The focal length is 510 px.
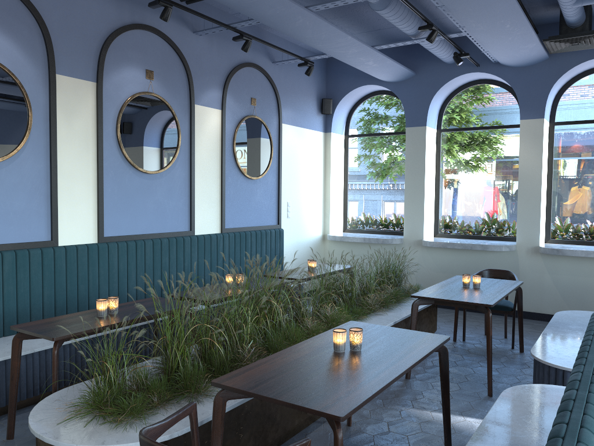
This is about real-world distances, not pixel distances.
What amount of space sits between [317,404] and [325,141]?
6.77 metres

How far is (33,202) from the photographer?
443cm

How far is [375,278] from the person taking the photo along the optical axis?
550 centimetres

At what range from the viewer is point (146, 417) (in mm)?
2576

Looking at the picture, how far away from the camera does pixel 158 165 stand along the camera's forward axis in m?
5.57

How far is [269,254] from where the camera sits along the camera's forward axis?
723 centimetres

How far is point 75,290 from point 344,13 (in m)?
4.48

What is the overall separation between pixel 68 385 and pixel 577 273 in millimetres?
6028

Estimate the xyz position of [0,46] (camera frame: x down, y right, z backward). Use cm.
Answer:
(-142, -239, -415)

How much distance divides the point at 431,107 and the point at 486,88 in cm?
86

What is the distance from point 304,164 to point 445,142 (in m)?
2.22

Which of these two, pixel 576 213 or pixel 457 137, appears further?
pixel 457 137

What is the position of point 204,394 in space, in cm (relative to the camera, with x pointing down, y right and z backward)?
(97, -53, -293)

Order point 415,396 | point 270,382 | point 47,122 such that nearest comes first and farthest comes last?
1. point 270,382
2. point 415,396
3. point 47,122

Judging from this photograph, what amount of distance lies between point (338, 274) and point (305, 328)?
0.67 meters

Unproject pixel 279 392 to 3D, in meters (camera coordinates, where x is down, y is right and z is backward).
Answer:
(0.75, -0.08, -2.28)

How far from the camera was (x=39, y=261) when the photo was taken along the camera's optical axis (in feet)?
14.5

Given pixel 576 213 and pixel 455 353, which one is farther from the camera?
pixel 576 213

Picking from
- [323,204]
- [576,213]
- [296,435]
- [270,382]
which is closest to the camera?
[270,382]

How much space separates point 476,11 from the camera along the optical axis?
191 inches

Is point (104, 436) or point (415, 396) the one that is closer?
point (104, 436)

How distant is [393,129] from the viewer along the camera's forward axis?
844 cm

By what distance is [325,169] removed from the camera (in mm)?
8597
